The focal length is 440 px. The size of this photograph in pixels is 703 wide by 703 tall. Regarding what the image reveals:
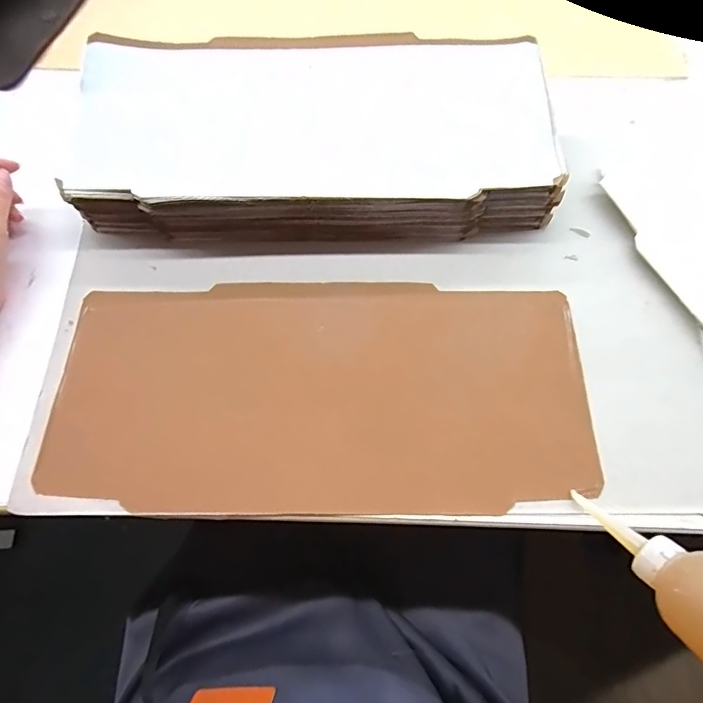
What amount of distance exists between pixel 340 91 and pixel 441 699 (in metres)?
0.56

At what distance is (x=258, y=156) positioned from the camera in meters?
0.44

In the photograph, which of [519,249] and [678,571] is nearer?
[678,571]

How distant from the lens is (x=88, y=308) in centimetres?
38.8

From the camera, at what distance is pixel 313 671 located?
35.5 centimetres

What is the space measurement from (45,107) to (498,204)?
18.04 inches

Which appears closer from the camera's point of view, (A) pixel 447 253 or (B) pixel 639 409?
(B) pixel 639 409

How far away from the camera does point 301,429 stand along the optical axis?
399mm

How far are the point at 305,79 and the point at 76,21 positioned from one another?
0.32 meters

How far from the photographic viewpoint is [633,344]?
367 mm

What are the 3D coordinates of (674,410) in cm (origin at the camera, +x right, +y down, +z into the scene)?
(26.0, 4.8, 35.4)

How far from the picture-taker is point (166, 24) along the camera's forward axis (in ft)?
1.63

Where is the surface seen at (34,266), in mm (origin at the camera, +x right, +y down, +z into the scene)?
(-292, -78, 405)

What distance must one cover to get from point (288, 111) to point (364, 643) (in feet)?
1.60

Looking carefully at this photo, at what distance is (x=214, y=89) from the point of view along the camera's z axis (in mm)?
416

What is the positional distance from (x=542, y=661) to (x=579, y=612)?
0.10 metres

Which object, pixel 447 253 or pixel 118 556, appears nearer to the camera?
pixel 447 253

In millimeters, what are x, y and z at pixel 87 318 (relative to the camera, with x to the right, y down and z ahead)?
(-230, -29, 383)

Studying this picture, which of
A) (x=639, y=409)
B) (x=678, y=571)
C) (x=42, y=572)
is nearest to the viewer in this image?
(x=678, y=571)

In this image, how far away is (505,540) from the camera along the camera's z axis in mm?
790

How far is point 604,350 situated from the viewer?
0.37 metres

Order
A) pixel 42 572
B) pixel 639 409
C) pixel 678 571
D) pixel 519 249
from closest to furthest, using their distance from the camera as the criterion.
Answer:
pixel 678 571, pixel 639 409, pixel 519 249, pixel 42 572

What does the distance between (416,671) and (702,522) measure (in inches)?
10.11
